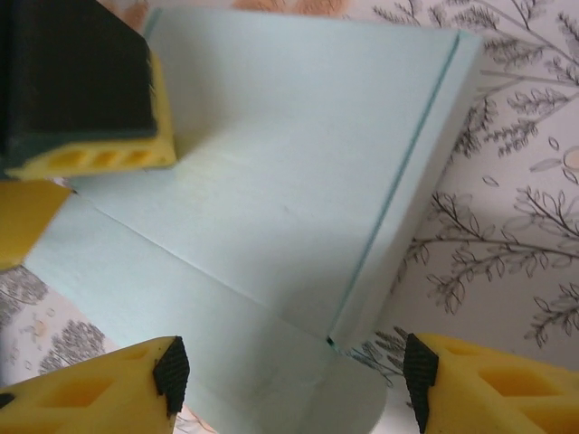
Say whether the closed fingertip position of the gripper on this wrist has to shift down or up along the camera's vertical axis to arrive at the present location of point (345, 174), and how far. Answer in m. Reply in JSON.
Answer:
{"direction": "up", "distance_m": 0.049}

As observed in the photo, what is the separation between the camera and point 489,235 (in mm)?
127

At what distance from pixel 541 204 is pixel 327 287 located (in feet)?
0.27

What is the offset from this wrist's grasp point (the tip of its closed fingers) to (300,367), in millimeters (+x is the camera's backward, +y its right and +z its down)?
(-10, 1, 9)

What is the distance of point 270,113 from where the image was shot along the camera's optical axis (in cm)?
12.8

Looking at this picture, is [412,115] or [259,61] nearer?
[412,115]

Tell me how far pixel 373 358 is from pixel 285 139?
8.8 cm

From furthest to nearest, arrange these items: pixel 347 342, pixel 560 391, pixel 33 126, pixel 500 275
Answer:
pixel 500 275 → pixel 347 342 → pixel 33 126 → pixel 560 391

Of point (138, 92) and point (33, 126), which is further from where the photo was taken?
point (138, 92)

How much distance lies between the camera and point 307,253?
0.361 feet

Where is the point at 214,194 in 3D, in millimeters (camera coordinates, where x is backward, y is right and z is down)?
(-130, -28, -8)

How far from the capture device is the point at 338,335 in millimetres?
101

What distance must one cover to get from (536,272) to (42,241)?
0.21 m

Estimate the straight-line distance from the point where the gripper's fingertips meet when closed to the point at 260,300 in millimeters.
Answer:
24

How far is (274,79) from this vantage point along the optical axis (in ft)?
0.43

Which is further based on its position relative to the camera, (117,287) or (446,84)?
(117,287)

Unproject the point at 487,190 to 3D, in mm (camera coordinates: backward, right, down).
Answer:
(-130, 72, -10)

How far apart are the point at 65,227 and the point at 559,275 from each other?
20.1 centimetres

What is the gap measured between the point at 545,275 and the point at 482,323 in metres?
0.03

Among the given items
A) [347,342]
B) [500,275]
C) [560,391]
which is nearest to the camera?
[560,391]

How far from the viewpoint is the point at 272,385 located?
0.347 feet

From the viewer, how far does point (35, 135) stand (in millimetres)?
82

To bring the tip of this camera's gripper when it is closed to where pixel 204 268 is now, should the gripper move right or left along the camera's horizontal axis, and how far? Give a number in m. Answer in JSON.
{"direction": "left", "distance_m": 0.032}

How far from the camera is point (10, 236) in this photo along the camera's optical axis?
0.527 ft

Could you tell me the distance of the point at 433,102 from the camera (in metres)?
0.10

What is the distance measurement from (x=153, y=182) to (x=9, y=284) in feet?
0.60

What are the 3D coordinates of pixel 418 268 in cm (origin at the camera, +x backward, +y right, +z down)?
(-13.5, 4.8, 2.0)
